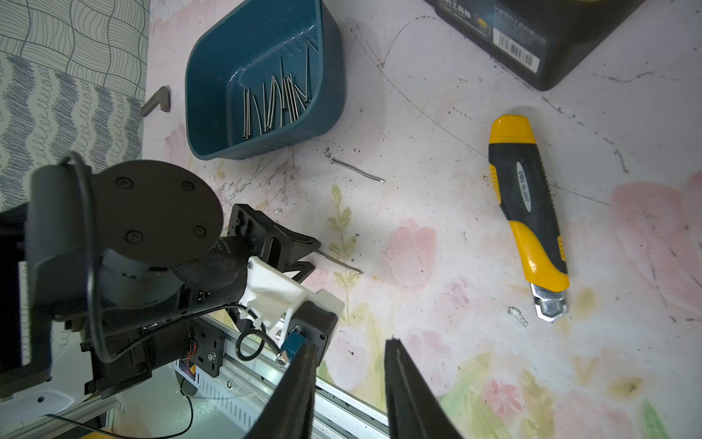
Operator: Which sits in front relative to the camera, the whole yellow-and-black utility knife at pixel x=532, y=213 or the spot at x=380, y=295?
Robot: whole yellow-and-black utility knife at pixel x=532, y=213
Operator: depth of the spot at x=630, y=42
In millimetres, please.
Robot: 180
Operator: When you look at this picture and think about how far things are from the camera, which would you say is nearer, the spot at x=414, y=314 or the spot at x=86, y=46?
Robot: spot at x=414, y=314
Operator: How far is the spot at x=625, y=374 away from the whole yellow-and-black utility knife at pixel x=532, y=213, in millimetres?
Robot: 126
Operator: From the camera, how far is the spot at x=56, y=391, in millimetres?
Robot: 288
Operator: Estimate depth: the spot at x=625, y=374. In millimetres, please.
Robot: 180
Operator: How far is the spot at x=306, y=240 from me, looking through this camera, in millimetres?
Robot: 300
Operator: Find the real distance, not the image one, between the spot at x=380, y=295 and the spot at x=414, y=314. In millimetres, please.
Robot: 40
